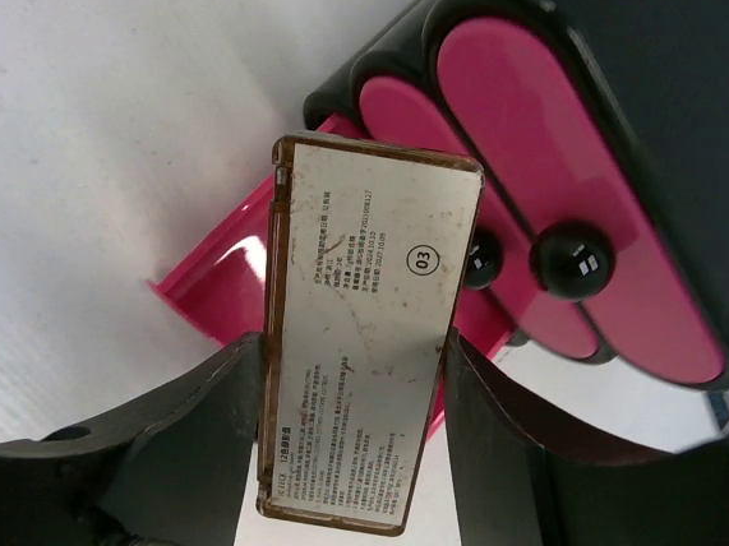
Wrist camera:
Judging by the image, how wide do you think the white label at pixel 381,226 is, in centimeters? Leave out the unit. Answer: 4.3
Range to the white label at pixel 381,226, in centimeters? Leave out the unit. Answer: 12.4
